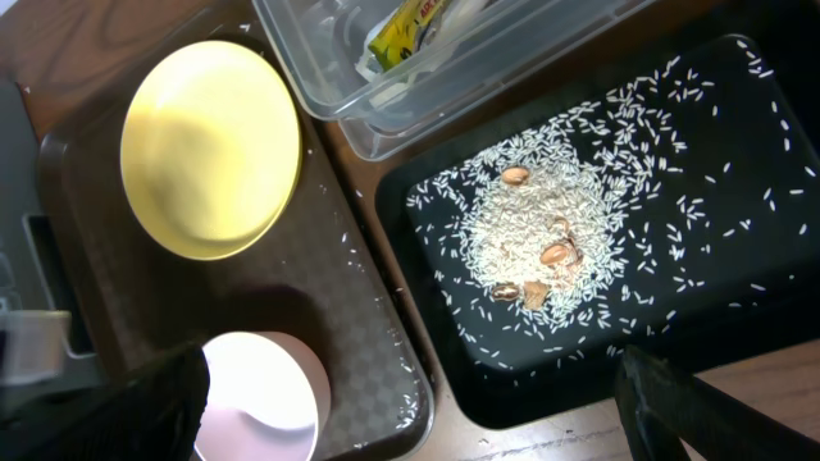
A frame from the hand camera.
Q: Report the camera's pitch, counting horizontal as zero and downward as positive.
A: roughly 73 deg
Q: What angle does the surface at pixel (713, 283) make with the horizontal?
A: roughly 1 deg
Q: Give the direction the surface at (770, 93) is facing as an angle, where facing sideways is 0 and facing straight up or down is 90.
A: roughly 90 deg
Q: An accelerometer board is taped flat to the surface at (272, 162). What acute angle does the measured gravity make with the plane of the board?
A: roughly 89 deg
